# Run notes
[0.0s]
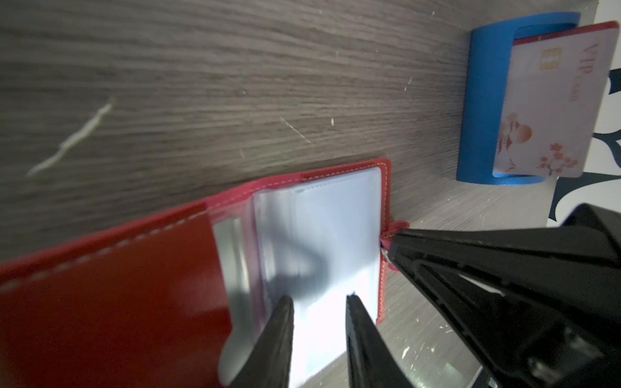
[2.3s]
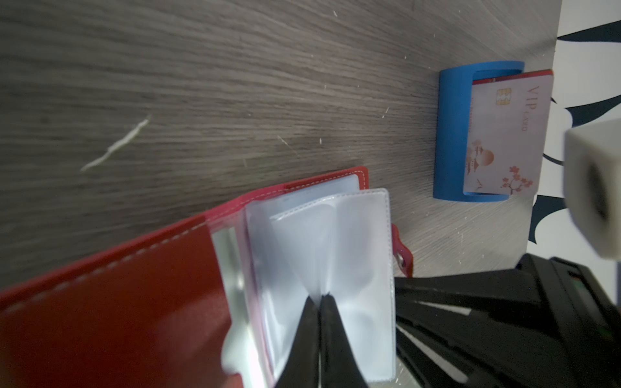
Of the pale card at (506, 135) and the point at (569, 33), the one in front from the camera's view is the pale card at (506, 135).
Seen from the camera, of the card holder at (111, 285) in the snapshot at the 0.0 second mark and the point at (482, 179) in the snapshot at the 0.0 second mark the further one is the point at (482, 179) in the snapshot at the 0.0 second mark.
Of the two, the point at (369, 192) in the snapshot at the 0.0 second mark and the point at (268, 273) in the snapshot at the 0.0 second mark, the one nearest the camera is the point at (268, 273) in the snapshot at the 0.0 second mark.
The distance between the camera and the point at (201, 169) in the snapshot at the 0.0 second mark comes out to 2.8 inches.
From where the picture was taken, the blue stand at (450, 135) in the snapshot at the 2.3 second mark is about 7.3 inches away.
